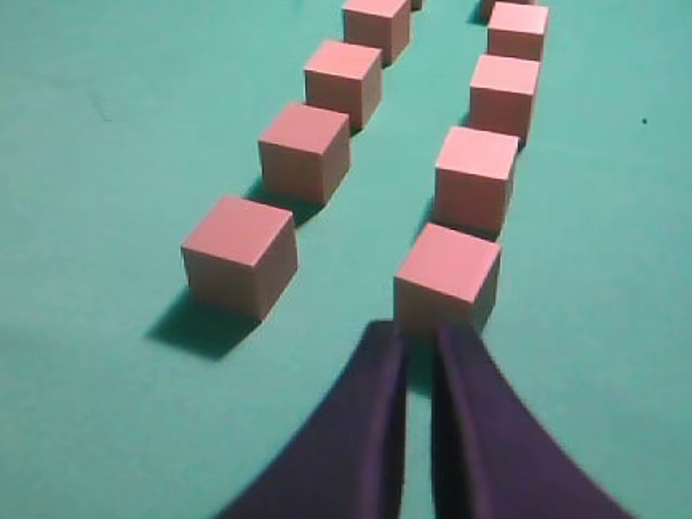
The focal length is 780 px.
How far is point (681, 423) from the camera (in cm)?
25.9
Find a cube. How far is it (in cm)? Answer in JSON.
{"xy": [238, 253], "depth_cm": 27.3}
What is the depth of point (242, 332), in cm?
28.1
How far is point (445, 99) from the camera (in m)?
0.41
